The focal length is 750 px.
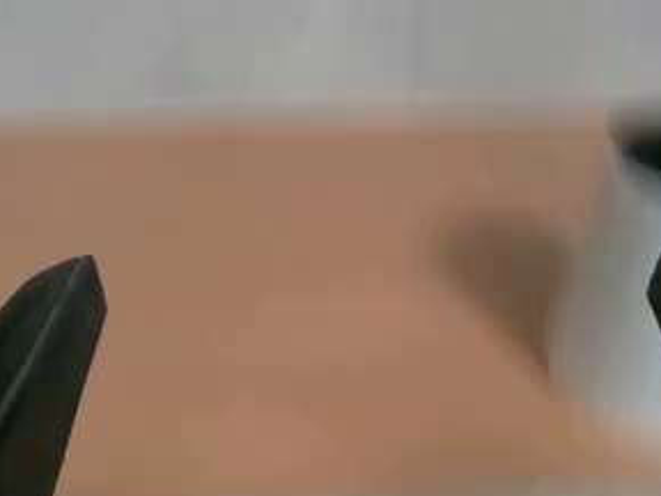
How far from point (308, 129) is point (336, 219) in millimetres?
212

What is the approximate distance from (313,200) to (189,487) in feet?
1.278

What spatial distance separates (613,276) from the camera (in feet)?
1.680

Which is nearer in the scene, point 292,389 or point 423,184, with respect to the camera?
point 292,389

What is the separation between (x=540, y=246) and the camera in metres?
0.760

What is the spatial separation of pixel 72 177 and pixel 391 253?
37.0 cm

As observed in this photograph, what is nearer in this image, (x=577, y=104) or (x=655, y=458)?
(x=655, y=458)

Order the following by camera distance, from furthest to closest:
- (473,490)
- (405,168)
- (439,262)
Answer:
(405,168) → (439,262) → (473,490)

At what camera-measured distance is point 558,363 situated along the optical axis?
0.594 meters

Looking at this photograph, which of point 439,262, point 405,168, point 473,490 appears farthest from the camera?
point 405,168

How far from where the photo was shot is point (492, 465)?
528 millimetres

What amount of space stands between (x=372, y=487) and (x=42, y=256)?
375mm

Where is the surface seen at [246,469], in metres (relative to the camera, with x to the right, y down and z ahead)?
(-0.059, 0.156, 0.515)

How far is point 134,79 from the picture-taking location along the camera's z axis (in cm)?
95.1

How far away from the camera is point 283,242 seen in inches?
29.40

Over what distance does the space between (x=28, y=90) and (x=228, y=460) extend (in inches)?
24.51

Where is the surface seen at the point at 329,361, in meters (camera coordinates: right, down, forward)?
(-0.001, 0.094, 0.608)

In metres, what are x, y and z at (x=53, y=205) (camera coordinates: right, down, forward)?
(-0.290, -0.043, 0.787)

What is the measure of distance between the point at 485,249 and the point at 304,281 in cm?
19.0

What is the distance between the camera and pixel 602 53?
1006 millimetres

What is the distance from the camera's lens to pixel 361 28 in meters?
0.947

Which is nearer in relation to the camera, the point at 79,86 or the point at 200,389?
the point at 200,389

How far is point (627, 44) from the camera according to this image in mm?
1001
